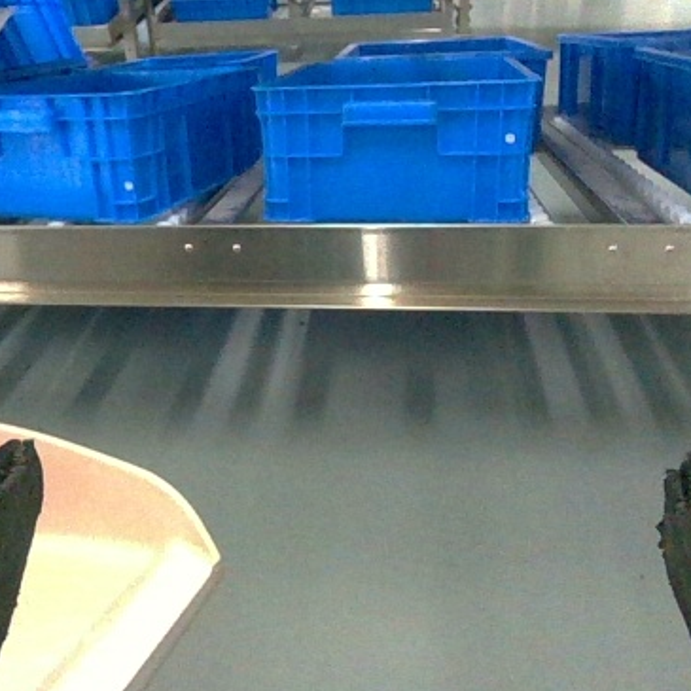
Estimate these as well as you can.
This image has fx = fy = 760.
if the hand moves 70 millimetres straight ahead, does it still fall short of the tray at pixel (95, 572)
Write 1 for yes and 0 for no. 1
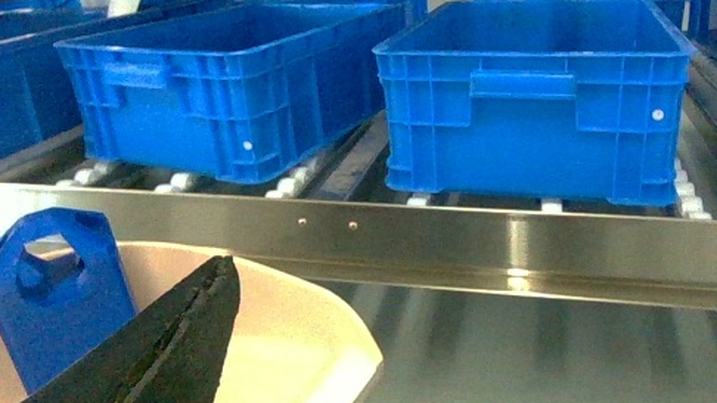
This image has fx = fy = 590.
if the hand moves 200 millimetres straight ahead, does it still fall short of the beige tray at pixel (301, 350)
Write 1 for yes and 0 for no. 0
